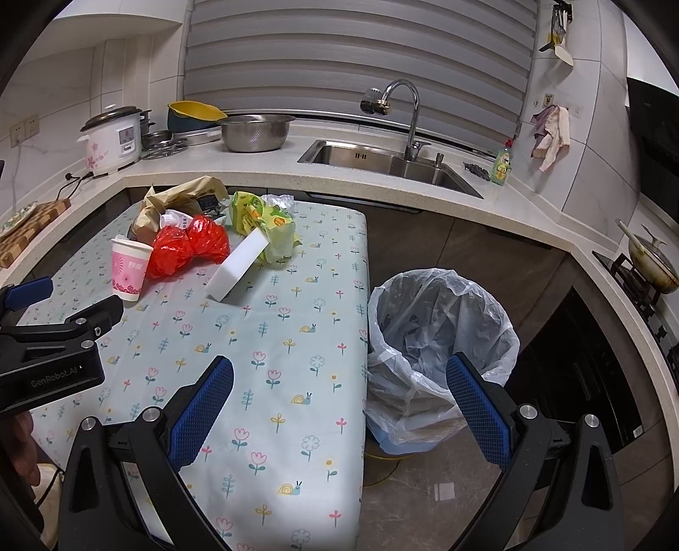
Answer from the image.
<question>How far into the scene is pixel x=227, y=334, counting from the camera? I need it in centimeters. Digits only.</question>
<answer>30.5</answer>
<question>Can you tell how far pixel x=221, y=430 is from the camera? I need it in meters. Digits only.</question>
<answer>0.213</answer>
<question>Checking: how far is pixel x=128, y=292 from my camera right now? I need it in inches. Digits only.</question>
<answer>11.6</answer>
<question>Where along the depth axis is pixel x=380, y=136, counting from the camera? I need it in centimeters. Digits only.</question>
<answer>101.4</answer>
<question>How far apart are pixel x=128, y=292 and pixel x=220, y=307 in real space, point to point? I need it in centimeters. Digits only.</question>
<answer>15.3</answer>
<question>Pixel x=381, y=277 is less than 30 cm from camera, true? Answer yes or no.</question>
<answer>no</answer>
